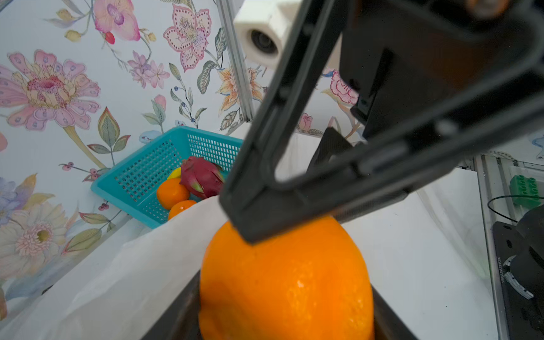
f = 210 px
**Depth reading at point <489, 312> (cm)?**
I'd estimate 30.2 cm.

**Depth reading at point <44, 59> (cm)?**
I'd estimate 39.7 cm.

**Depth reading at point <201, 15> (cm)?**
I'd estimate 61.2 cm.

**Depth reading at point <220, 132> (cm)?**
I'd estimate 80.2 cm.

**Depth reading at point <134, 187> (cm)?**
I'd estimate 55.9 cm.

**Depth reading at point <321, 264> (cm)?**
I'd estimate 6.7 cm.

**Could you estimate how far point <211, 91> is from the camera (cm)?**
It's 71.7 cm away.

**What's the as-the-crow-flies distance from point <201, 15> to point <321, 264> (cm)?**
Around 74.2 cm.

